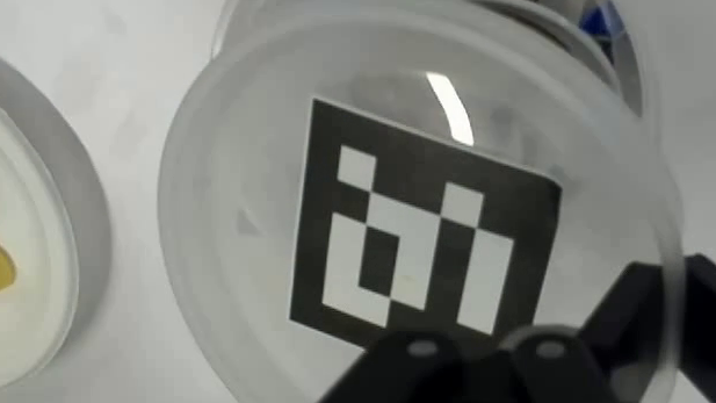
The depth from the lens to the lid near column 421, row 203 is 0.19 m.
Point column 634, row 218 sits 0.17 m from the camera.
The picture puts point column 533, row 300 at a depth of 0.19 m.
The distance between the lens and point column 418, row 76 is 0.18 m.
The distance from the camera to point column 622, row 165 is 0.16 m.
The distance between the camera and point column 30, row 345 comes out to 0.37 m.
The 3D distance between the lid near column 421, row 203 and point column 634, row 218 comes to 0.05 m.
